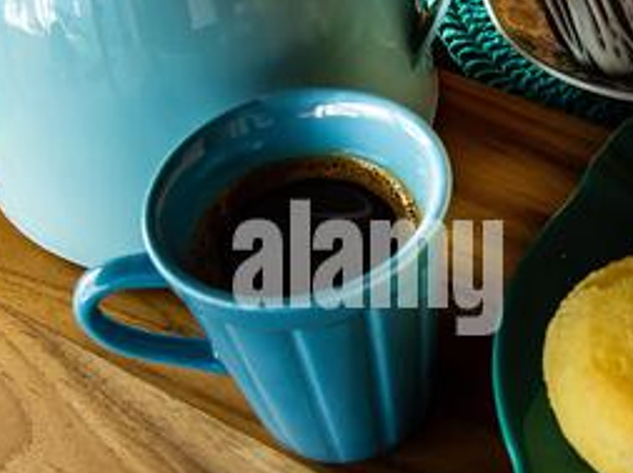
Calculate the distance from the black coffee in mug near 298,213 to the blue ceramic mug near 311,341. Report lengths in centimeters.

4.2 centimeters

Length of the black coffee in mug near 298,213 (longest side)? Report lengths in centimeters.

5.6 centimeters

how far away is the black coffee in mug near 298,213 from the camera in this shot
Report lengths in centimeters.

47.5 centimeters

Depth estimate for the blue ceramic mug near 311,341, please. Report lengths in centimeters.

44.7 centimeters

